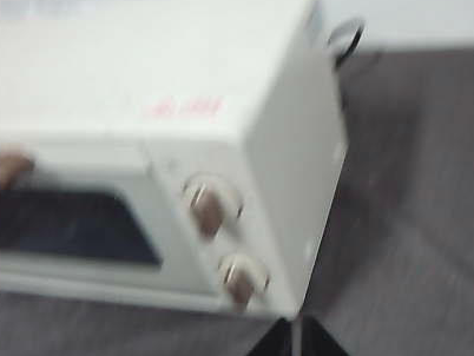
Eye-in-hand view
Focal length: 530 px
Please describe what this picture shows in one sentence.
A blurry view shows a white toaster oven with a dark window and brown controls resting on a dark grey surface.
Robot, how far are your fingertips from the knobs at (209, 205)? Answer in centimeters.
19.2 cm.
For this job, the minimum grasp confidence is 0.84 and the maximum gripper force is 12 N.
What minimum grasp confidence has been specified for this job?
A minimum of 0.84
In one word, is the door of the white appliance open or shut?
Shut
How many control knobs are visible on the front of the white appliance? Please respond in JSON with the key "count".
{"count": 2}
